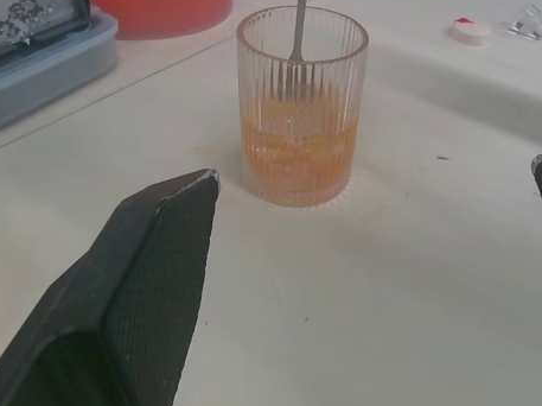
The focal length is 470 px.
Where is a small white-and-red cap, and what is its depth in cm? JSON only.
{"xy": [471, 31], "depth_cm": 46.1}
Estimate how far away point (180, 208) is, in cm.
8.0
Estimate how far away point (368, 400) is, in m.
0.182
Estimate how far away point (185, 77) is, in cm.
37.4
